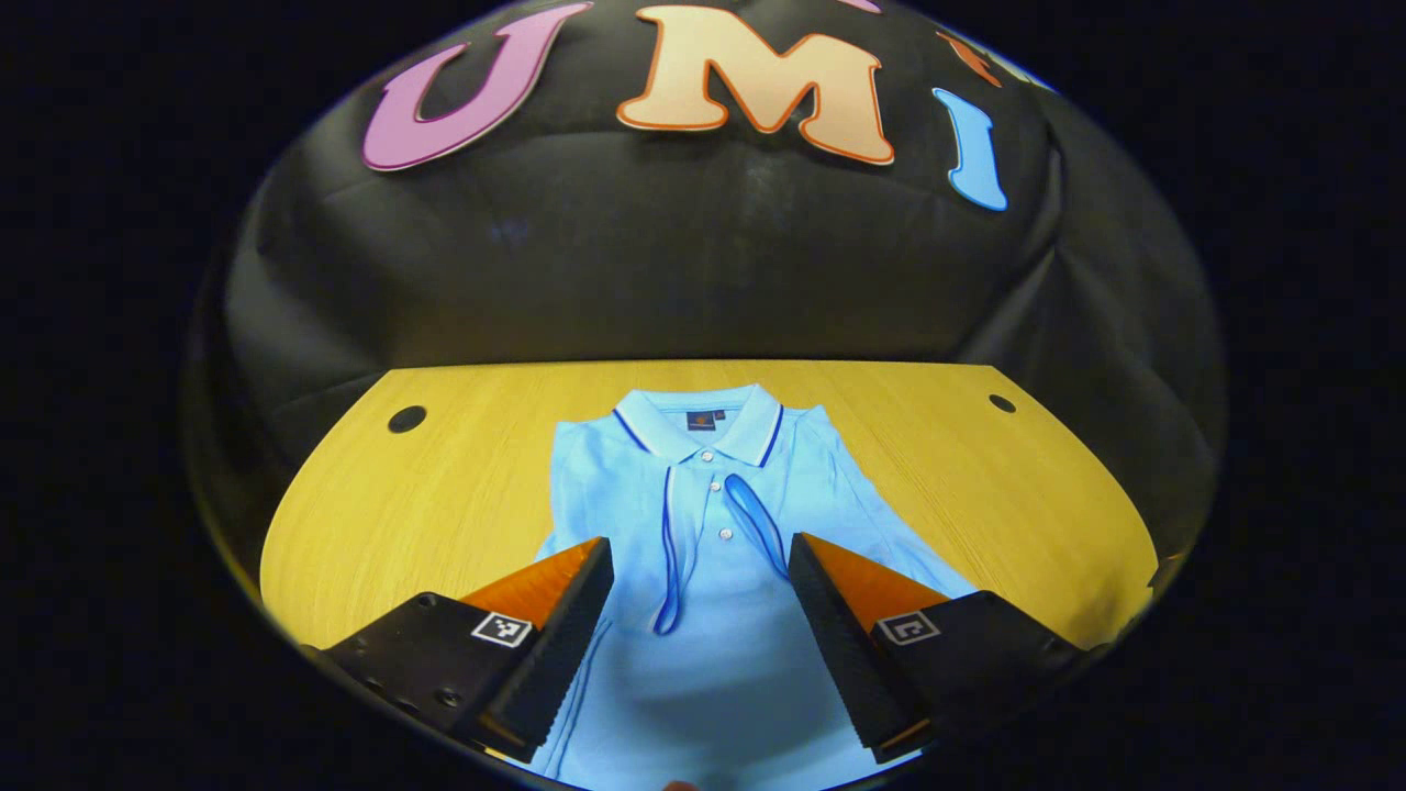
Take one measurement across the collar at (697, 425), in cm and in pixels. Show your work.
Actual span: about 13.9 cm
Opposite edges: (622, 425), (779, 425)
Span in pixels = 779 - 622 = 157 px
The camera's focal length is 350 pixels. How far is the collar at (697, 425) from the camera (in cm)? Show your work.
Distance from the camera = focal length * actual span / span in pixels = 350 * 13.9 / 157 = 31.0 cm
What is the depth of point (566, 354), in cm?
41.6
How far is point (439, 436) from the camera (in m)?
0.272
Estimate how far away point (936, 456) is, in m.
0.288
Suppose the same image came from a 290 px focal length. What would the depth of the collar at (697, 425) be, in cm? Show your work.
Distance from the camera = focal length * actual span / span in pixels = 290 * 13.9 / 157 = 25.7 cm
